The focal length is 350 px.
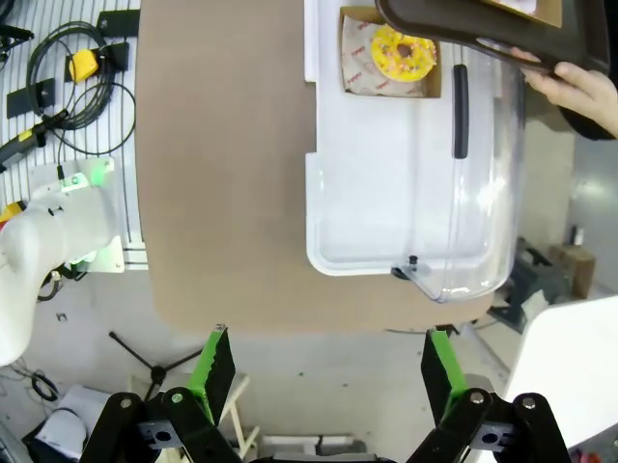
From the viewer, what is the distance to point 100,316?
1.507 meters

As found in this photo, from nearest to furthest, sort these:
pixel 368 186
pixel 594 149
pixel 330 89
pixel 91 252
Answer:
pixel 330 89 < pixel 368 186 < pixel 91 252 < pixel 594 149

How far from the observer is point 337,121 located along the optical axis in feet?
1.544

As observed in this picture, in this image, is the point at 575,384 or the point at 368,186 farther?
the point at 575,384

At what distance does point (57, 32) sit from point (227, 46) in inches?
17.41

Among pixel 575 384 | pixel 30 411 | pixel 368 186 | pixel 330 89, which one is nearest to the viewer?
pixel 330 89

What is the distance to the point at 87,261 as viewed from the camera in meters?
0.645

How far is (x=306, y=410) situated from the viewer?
1.749 meters

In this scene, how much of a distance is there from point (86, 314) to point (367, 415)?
1607mm

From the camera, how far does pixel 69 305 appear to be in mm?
1491

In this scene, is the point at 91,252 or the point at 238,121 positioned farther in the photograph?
the point at 91,252

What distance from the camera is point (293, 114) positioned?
0.476 m

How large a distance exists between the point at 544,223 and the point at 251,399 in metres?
1.775

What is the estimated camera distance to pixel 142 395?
5.109ft

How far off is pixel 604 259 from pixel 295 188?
6.990 ft

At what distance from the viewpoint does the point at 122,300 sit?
1.489 metres

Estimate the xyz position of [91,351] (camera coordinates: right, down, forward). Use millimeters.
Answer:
(-1169, 606, 1558)

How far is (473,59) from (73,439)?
2071 mm

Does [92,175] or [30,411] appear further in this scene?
[30,411]

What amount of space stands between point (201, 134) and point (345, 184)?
0.221 m

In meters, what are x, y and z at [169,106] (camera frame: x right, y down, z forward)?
(-0.205, -0.193, 0.461)

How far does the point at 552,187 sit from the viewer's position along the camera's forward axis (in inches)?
57.43

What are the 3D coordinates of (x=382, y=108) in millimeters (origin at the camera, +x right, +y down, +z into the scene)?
(103, -184, 467)
